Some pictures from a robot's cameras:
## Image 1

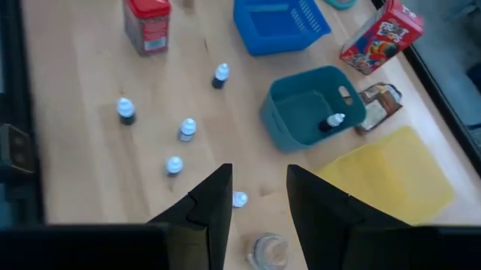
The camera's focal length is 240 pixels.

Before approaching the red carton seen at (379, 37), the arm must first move 9.4 inches right and 2.6 inches up.
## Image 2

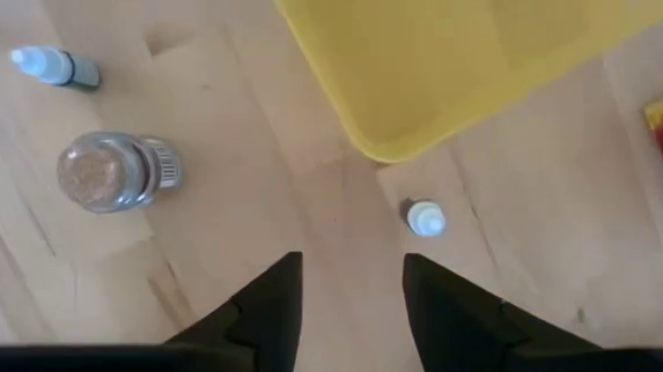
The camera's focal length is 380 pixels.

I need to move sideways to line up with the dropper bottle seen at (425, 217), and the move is 1.5 inches right.
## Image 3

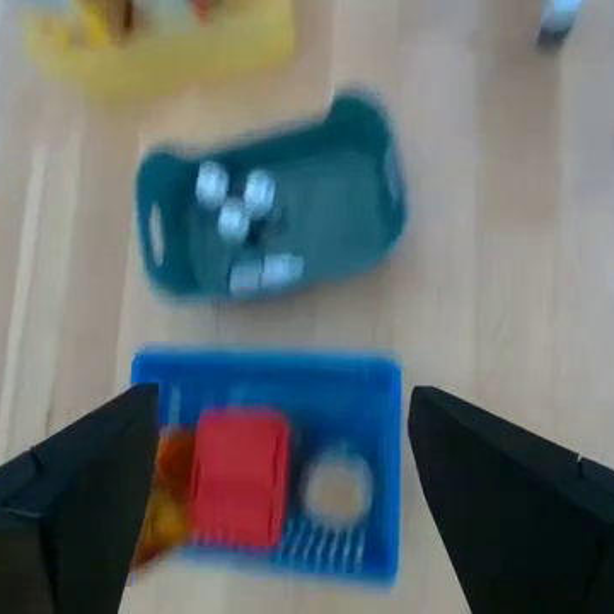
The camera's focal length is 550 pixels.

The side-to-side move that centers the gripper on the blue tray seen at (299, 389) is 1.2 inches right.
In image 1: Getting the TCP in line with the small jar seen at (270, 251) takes 0.8 inches right and 5.8 inches down.
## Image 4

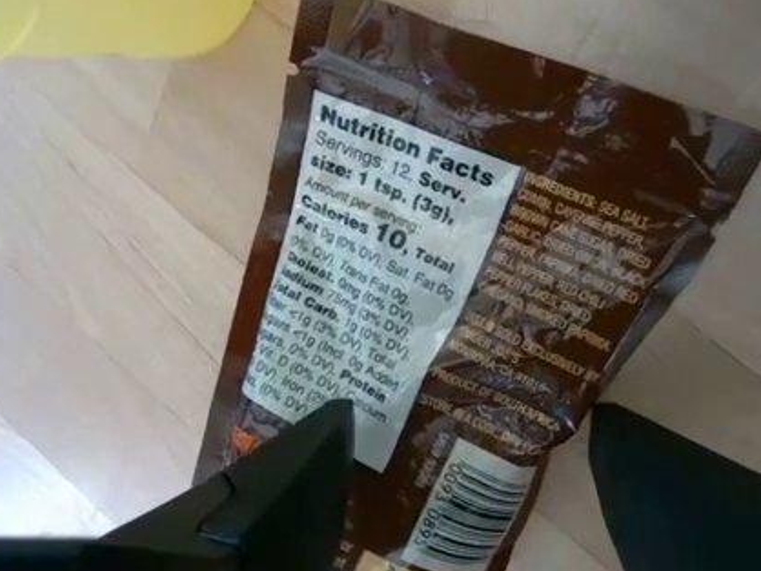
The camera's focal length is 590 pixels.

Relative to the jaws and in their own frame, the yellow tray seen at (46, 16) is 2.4 inches left, 2.7 inches up and 0.2 inches back.
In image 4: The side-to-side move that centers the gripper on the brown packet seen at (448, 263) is 0.2 inches left.
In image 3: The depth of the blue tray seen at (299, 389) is 13.8 inches.
